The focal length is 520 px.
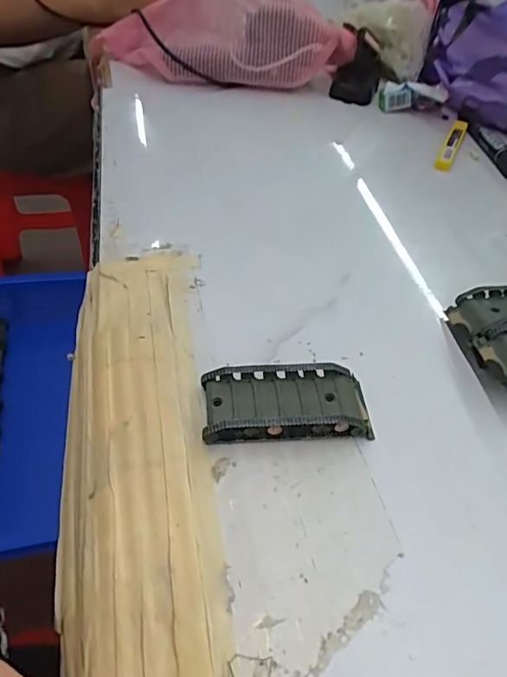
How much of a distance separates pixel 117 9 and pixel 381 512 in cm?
69.5

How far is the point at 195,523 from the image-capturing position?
256 mm

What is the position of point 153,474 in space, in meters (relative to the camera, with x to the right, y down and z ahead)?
(-0.052, 0.071, 0.268)

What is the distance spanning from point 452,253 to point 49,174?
2.364ft

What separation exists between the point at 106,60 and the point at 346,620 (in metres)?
0.656

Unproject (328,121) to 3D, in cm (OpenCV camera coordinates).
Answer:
(9.5, -27.5, 65.7)

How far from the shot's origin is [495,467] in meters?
0.297

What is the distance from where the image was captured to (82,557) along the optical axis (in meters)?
0.244

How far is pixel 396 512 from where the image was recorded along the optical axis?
274 mm

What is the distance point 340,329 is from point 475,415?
0.336ft

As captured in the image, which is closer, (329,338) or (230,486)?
(230,486)

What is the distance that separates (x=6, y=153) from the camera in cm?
90.0

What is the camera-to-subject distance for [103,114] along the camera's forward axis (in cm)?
54.1

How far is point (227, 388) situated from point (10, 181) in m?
0.900

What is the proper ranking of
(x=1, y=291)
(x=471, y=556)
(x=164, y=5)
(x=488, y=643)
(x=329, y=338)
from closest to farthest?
(x=488, y=643) → (x=471, y=556) → (x=329, y=338) → (x=164, y=5) → (x=1, y=291)

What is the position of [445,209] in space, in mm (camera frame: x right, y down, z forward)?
(255, -172, 689)

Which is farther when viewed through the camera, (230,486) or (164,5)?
(164,5)

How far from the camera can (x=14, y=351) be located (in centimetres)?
79.5

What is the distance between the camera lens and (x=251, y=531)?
25.9 cm

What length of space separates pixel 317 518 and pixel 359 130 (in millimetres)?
543

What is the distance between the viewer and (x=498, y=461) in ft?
0.983

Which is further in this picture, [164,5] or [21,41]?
[21,41]

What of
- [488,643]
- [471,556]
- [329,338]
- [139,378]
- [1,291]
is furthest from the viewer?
[1,291]
